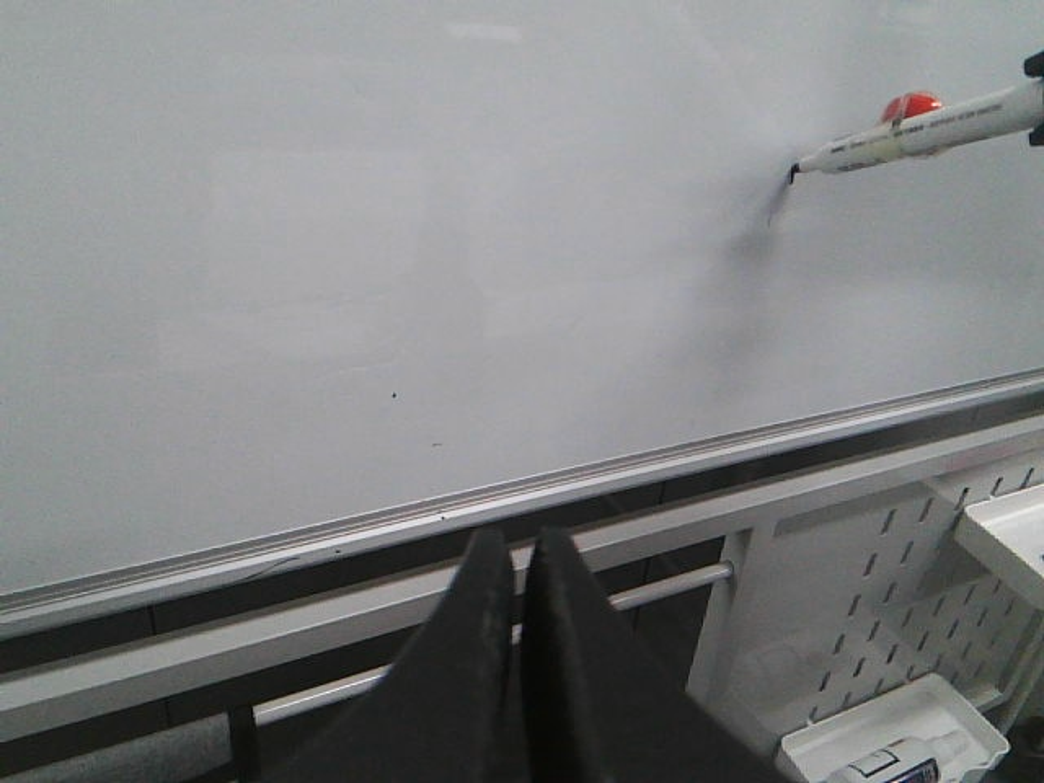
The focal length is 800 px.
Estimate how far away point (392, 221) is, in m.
0.297
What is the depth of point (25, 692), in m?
0.326
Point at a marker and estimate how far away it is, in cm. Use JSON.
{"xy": [919, 126], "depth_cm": 29.9}
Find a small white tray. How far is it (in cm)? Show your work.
Position in the image: (925, 708)
Opposite edges: (805, 728), (994, 728)
Apparent size = 994 − 805 = 189 px
Physical size ≈ 17.4 cm
Depth = focal length × physical size / apparent size = 800 × 17.4 / 189 = 73.7 cm
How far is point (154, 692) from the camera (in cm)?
34.9
